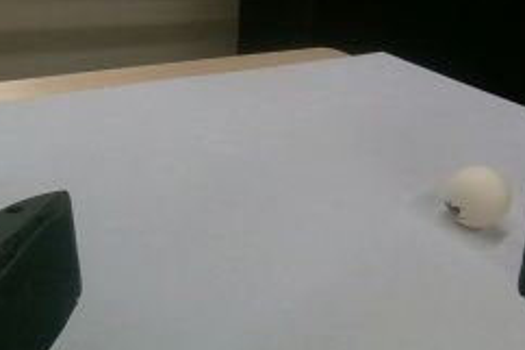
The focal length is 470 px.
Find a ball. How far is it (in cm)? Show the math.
Pixel: (478, 198)
Endpoints: (478, 166), (478, 229)
Span in the image = 229 - 166 = 63 px
Physical span: about 4.0 cm
Distance = focal length * physical span / span in the image = 470 * 4.0 / 63 = 29.8 cm
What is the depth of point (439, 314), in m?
0.238
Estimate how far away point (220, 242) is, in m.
0.266
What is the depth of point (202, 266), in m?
0.248
